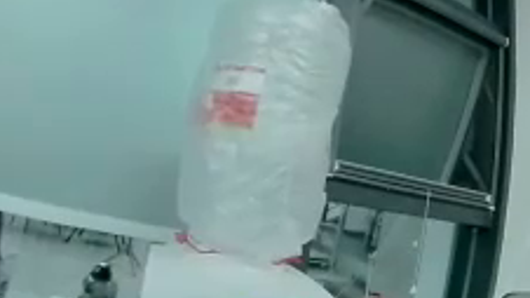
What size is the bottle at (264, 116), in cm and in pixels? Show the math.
Physical size ~ 45.3 cm
Edge pixels: (237, 257), (286, 2)
Apparent size = sqrt((286 - 237)**2 + (257 - 2)**2) = 260 px
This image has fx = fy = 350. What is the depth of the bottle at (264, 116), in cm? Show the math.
Distance from the camera = focal length * physical size / apparent size = 350 * 45.3 / 260 = 61.0 cm
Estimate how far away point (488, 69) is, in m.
1.744
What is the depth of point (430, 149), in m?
1.624
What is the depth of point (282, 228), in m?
0.552
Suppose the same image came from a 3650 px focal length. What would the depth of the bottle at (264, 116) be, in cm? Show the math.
Distance from the camera = focal length * physical size / apparent size = 3650 * 45.3 / 260 = 635.9 cm
